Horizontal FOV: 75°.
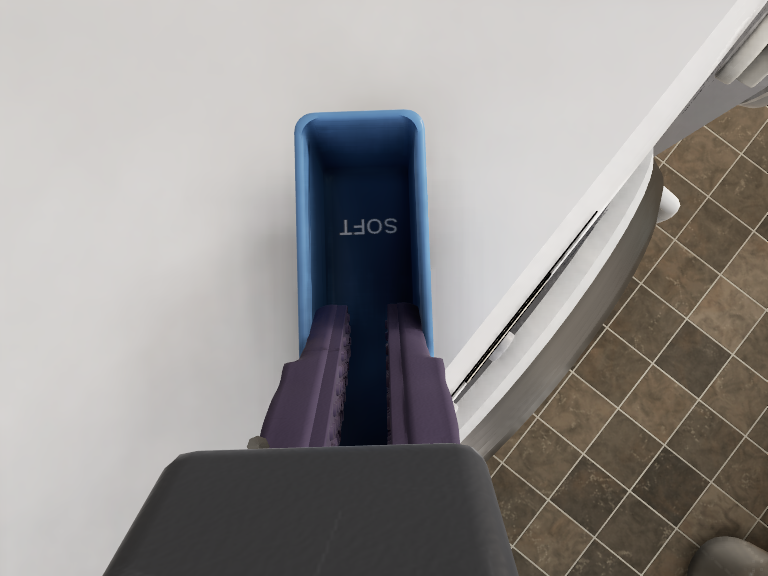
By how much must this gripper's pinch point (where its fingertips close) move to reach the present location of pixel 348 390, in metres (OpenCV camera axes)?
(-0.008, 0.026, 0.023)

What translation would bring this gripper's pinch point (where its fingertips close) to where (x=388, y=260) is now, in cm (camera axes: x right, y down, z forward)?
(0.7, -2.4, 2.6)

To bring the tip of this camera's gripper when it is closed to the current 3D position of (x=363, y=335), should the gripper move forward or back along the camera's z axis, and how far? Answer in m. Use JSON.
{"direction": "forward", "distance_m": 0.024}

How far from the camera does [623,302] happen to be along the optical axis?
52.56 inches

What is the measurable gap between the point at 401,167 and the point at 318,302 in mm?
64

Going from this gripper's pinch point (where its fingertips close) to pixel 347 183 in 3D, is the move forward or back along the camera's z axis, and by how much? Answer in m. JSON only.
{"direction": "forward", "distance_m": 0.028}

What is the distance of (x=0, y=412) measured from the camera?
223 millimetres

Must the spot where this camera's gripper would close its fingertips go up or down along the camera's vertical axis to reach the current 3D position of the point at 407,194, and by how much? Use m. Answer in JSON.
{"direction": "up", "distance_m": 0.049}

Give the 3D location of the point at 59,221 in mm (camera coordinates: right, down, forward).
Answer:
(-147, -30, 228)

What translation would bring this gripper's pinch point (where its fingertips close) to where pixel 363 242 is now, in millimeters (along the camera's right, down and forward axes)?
(-3, -31, 26)

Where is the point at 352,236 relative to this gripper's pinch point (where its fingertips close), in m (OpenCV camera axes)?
(-0.007, -0.033, 0.026)

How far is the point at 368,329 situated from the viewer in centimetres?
19.2

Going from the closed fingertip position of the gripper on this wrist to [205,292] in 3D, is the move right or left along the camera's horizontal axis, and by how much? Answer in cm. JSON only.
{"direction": "left", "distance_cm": 7.5}

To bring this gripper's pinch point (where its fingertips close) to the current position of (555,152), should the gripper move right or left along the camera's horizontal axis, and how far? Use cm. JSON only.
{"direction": "right", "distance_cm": 8.3}

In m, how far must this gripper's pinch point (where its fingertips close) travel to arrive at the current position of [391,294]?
0.028

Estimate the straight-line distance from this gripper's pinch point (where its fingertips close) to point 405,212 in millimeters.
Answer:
52

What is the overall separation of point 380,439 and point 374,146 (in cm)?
10.7

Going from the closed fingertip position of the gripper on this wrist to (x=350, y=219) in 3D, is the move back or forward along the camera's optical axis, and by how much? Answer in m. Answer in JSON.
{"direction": "forward", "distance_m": 0.027}

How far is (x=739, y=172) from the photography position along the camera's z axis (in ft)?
4.449

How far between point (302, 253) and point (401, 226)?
0.191 feet
